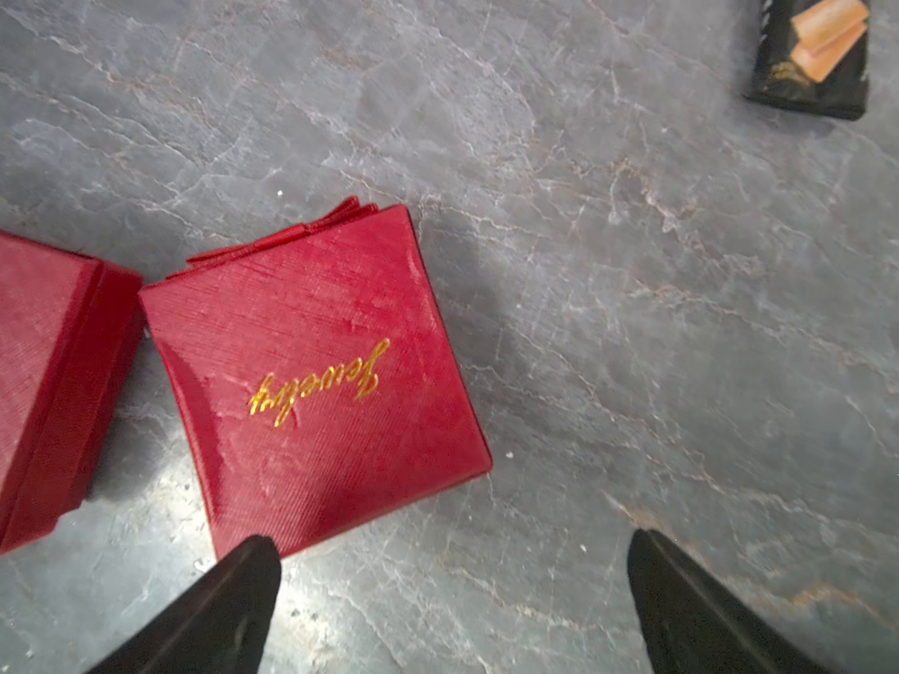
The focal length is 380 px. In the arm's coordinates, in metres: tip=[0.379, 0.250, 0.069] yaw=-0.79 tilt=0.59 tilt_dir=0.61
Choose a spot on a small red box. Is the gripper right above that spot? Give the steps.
Small red box: at (34, 321)
Spot straight below the gripper: (438, 487)
Gap right in the image ≈ -0.122 m
Gap up in the image ≈ 0.055 m
Image right, in the arm's axes = (cos(yaw), sin(yaw)) = (cos(-0.79), sin(-0.79)) = (0.704, -0.710)
Image up, in the arm's axes = (-sin(yaw), cos(yaw)) = (0.710, 0.704)
Move = gap right · image right + gap up · image up = -0.122 · (0.704, -0.710) + 0.055 · (0.710, 0.704) = (-0.047, 0.125) m
New position = tip + move = (0.379, 0.250) + (-0.047, 0.125) = (0.332, 0.375) m
Distance to move = √((-0.047)² + 0.125²) = 0.134 m
Lined up (within 0.02 m)? 0.134 ≥ 0.02, so no
